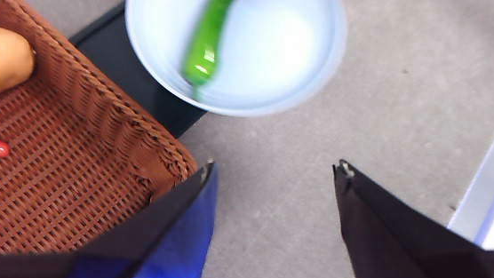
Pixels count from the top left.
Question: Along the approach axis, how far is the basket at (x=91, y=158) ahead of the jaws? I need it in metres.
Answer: Roughly 0.221m ahead of the tips.

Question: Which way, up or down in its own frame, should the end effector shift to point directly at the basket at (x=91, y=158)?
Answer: It's down in the gripper's frame.

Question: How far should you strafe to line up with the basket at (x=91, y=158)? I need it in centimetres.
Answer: Probably 17.5cm left.

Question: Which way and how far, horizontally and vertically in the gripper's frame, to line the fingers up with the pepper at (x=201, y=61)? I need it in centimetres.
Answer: Move 7.1cm left and 3.2cm down.

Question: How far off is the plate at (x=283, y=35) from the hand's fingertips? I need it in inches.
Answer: 12.9in away.

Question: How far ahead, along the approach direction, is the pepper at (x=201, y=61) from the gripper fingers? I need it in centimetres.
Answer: 24.6cm from the fingertips.

